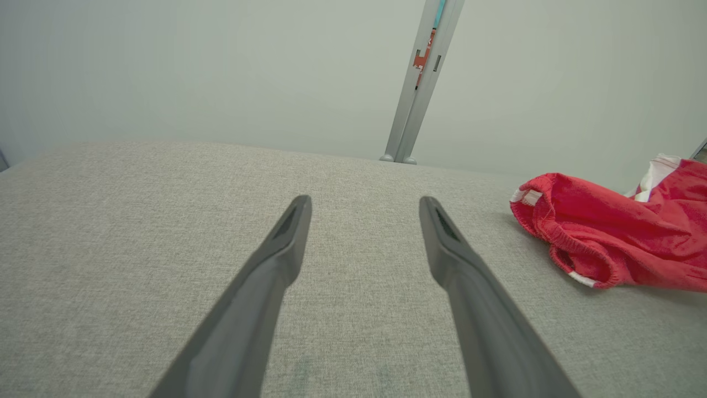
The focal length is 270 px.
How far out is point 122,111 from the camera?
60.1cm

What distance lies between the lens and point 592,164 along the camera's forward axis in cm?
81.4

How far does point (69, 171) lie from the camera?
26.9cm

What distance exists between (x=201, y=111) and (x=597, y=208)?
72.9 centimetres

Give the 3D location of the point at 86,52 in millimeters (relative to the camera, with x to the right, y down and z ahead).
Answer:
(-555, -283, 527)

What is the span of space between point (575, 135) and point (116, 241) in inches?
39.45

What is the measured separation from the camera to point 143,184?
26.5 centimetres

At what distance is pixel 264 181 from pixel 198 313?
0.160 m

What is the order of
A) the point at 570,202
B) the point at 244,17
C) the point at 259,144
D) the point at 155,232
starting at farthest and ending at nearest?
the point at 259,144
the point at 244,17
the point at 570,202
the point at 155,232

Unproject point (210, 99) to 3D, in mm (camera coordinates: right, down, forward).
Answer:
(-328, -203, 607)

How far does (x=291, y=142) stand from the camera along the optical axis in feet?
2.244

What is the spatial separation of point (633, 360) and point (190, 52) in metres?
0.784

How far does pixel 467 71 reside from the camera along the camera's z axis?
628 millimetres

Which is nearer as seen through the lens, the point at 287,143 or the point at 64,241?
the point at 64,241

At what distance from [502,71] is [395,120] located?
276 millimetres

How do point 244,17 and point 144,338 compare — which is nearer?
point 144,338

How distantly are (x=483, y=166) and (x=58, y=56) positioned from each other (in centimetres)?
105.0

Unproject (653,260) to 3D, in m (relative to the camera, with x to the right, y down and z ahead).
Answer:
(0.273, 0.066, 0.231)

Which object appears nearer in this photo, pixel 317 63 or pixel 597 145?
pixel 317 63

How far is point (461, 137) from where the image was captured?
28.51 inches

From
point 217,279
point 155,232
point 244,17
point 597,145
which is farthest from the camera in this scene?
point 597,145

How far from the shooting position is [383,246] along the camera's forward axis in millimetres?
246

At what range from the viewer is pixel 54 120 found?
59.4 centimetres
